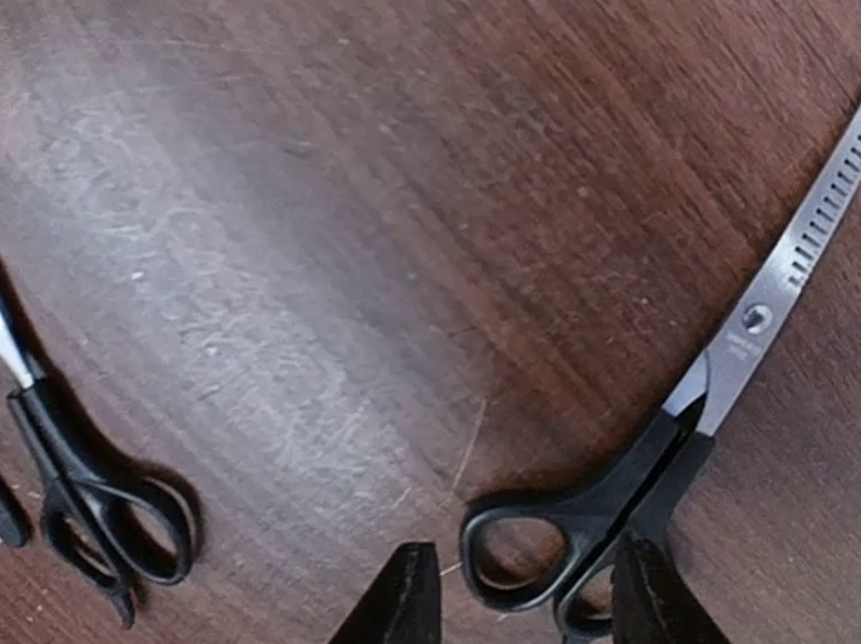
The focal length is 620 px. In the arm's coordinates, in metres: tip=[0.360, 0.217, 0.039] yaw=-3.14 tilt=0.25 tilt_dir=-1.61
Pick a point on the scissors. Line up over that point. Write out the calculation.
Scissors: pixel (628, 499)
Spot straight below the gripper: (522, 481)
Error right in the image ≈ 0.022 m
Error up in the image ≈ -0.002 m
Image right, in the arm's axes = (cos(yaw), sin(yaw)) = (cos(-3.14), sin(-3.14)) = (-1.000, -0.002)
Image up, in the arm's axes = (-sin(yaw), cos(yaw)) = (0.002, -1.000)
Move = error right × image right + error up × image up = 0.022 × (-1.000, -0.002) + (-0.002) × (0.002, -1.000) = (-0.022, 0.002) m
New position = tip + move = (0.360, 0.217) + (-0.022, 0.002) = (0.338, 0.219) m
Length of the move = √((-0.022)² + 0.002²) = 0.022 m
Lined up before the move (within 0.02 m)? 0.022 ≥ 0.02, so no
